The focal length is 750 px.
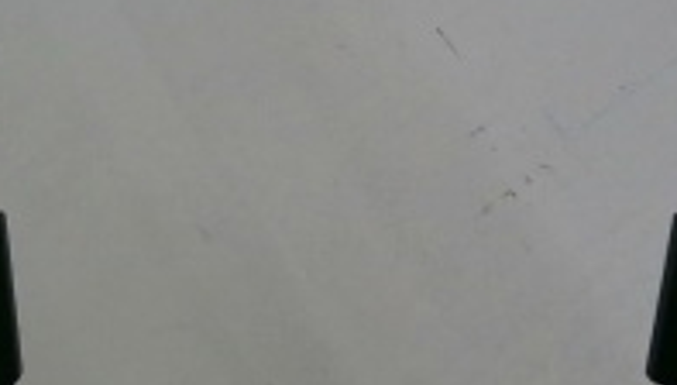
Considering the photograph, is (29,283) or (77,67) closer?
(29,283)

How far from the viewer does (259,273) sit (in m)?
0.271

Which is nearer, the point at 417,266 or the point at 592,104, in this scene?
the point at 417,266

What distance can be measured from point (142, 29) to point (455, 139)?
0.132 meters

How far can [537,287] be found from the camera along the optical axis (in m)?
0.281

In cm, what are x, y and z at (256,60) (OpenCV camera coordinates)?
(-3.3, -5.3, 29.7)

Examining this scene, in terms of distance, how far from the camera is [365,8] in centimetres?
31.0

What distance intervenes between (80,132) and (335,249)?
10.7 cm

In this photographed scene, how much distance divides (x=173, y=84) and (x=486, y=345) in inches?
6.05

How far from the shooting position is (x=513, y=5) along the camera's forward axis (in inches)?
12.47

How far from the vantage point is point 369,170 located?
288 mm

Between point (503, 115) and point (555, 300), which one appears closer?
point (555, 300)

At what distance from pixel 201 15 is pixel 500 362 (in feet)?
0.579

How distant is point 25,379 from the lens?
251 millimetres

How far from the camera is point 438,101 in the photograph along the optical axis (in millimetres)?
300

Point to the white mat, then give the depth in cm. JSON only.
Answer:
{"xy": [362, 104], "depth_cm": 29.6}

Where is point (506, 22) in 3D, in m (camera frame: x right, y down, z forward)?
(0.068, -0.069, 0.314)

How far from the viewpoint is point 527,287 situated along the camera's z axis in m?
0.280
